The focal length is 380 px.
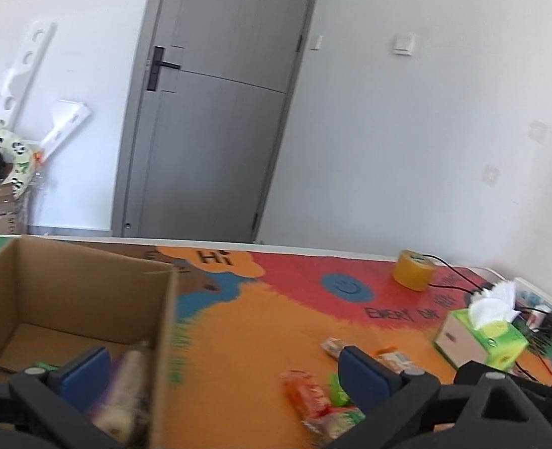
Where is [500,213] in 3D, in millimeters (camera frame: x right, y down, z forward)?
(626, -46, 902)

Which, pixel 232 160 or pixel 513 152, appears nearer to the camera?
pixel 513 152

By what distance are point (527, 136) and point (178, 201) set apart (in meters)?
1.712

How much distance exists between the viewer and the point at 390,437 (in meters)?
0.066

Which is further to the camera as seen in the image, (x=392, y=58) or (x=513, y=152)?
(x=392, y=58)

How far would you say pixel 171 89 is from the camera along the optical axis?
1766 millimetres

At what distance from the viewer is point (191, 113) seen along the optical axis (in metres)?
1.860

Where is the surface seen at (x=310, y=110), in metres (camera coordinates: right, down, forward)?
(0.184, -0.578, 1.850)

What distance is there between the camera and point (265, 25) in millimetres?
1824

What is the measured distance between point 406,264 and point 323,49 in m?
1.467

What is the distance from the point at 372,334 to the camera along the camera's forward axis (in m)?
0.490

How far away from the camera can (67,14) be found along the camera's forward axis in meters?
1.386

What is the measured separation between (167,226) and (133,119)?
0.641m

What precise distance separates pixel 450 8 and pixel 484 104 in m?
0.396

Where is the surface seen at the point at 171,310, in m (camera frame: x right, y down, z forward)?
(-0.074, 0.061, 0.256)

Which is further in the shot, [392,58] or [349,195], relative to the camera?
[349,195]

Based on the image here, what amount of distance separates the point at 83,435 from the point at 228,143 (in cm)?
202.3

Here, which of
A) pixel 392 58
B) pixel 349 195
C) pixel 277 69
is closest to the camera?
pixel 392 58

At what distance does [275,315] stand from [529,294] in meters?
0.669

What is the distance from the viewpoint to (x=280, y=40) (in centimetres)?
189.0

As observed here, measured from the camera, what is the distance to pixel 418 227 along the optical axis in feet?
3.875

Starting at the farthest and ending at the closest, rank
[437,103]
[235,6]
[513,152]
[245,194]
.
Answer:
[245,194], [235,6], [437,103], [513,152]

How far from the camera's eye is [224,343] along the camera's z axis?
1.283 feet
